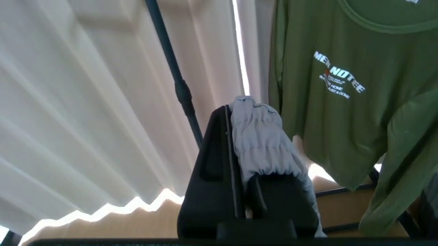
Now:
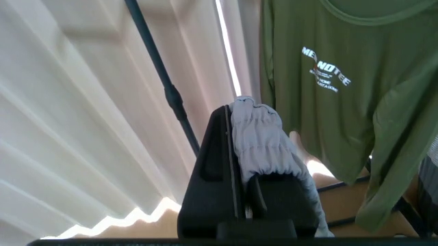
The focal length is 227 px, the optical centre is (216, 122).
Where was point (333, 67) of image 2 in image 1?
[347, 73]
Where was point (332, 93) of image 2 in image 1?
[343, 99]
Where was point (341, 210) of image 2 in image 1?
[340, 216]
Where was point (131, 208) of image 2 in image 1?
[132, 196]
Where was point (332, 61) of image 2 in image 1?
[346, 67]
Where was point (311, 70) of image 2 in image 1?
[320, 76]
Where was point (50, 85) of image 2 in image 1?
[61, 71]
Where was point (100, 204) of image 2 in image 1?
[101, 191]
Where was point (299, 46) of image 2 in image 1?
[311, 50]
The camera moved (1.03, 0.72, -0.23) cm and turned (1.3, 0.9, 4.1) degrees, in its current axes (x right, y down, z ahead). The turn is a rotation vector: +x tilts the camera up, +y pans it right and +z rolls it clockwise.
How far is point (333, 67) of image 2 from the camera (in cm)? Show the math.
Same point in image 1: (347, 73)
Lens distortion: small
With the camera's turn undone = (347, 73) rotated by (-1.3, -0.9, -4.1) degrees = (338, 70)
Disparity in x = 338 - 333 = 5 px, too small to triangulate
Depth ~ 51.4 cm
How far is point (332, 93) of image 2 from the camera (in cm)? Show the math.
Same point in image 1: (343, 99)
Lens distortion: small
With the camera's turn undone = (343, 99) rotated by (-1.3, -0.9, -4.1) degrees = (336, 96)
Disparity in x = 336 - 332 = 4 px, too small to triangulate
Depth ~ 56.0 cm
